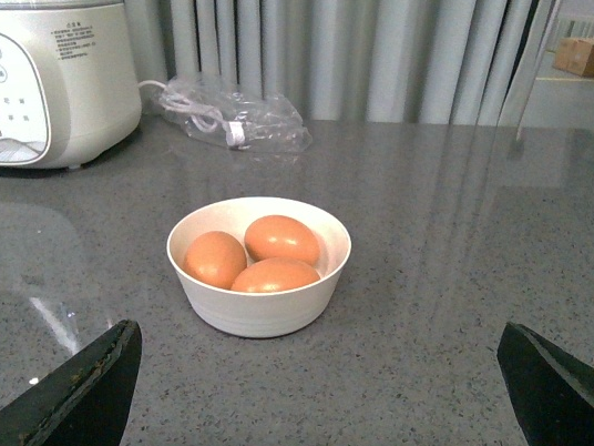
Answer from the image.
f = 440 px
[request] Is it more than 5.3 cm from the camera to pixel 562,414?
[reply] yes
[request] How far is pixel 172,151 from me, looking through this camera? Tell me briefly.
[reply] Roughly 55.6 cm from the viewpoint.
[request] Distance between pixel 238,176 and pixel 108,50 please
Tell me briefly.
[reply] Around 19.6 cm.
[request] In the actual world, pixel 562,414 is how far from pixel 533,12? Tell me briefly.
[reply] I'd say 70.0 cm.
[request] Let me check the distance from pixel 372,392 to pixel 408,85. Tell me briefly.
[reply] The distance is about 56.3 cm.
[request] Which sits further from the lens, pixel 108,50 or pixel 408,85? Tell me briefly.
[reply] Pixel 408,85 is deeper.
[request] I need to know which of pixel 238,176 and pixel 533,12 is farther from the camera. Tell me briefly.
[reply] The more distant is pixel 533,12.
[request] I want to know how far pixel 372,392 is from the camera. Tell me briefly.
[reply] Its depth is about 23.9 cm.
